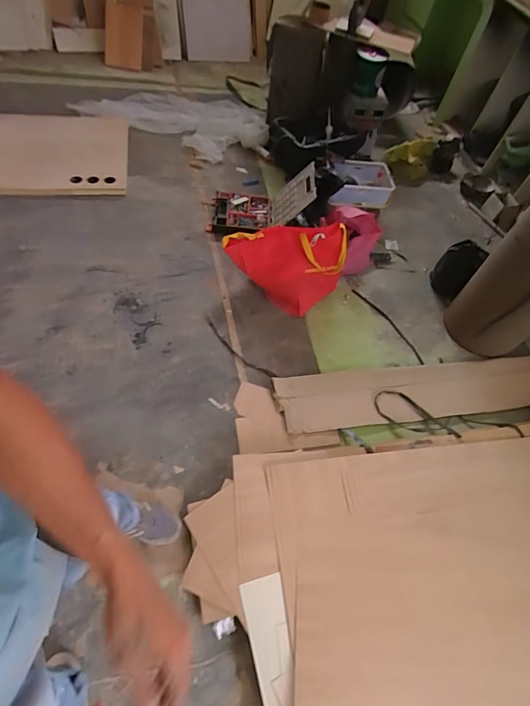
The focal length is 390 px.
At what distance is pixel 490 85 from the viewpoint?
2.115 m

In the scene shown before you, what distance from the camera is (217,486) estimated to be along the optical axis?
131.3 centimetres

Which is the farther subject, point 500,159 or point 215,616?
point 500,159

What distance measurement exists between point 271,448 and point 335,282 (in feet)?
2.501

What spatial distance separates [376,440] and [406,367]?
0.363 meters

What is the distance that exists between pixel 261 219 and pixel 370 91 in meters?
0.830

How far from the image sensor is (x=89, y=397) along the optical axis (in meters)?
1.456

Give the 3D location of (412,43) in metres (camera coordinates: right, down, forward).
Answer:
(0.715, -1.504, 1.886)

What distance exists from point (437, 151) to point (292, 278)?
48.82 inches

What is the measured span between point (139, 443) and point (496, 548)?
3.998 feet

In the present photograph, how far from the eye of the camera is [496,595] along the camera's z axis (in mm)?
1156

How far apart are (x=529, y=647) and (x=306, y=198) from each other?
5.750ft

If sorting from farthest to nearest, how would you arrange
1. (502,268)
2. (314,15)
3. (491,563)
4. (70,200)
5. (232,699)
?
(314,15), (70,200), (502,268), (491,563), (232,699)

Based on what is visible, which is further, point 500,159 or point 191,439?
point 500,159

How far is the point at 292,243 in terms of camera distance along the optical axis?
5.279ft

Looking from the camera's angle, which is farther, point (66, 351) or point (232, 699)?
point (66, 351)

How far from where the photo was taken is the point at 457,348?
1716 mm

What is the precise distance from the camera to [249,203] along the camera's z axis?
1.943 metres

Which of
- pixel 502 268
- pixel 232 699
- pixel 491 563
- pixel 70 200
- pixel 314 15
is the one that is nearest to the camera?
pixel 232 699

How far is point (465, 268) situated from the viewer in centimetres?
171.6

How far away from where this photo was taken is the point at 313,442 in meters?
1.445

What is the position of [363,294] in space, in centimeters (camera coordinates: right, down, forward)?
(45.7, -27.2, 180.0)

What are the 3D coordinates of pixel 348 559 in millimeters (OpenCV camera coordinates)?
(240, 599, 1125)
